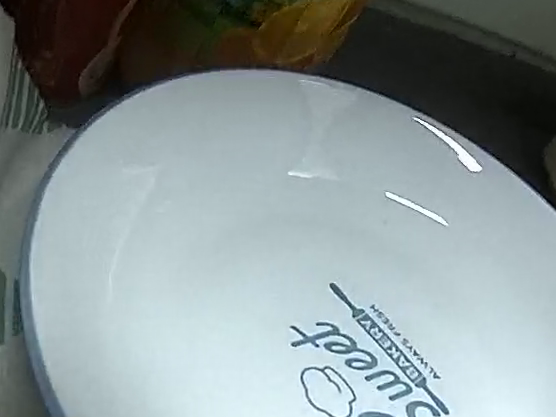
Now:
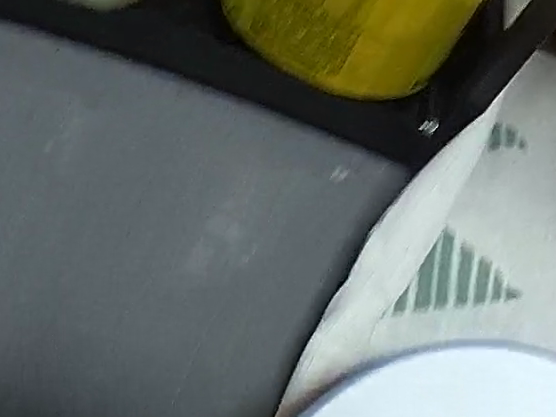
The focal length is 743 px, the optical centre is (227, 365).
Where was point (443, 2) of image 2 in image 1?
out of view
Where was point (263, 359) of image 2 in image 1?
out of view
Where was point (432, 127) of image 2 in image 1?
out of view
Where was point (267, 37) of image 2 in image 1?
out of view
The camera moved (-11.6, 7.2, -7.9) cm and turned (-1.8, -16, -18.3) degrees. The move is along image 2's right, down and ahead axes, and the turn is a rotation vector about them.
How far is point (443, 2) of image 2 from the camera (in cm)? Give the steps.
In image 1: out of view, so can't triangulate
Depth by eye ~ 22.7 cm
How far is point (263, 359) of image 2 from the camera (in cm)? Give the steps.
In image 1: out of view, so can't triangulate
Depth by eye ~ 25.4 cm
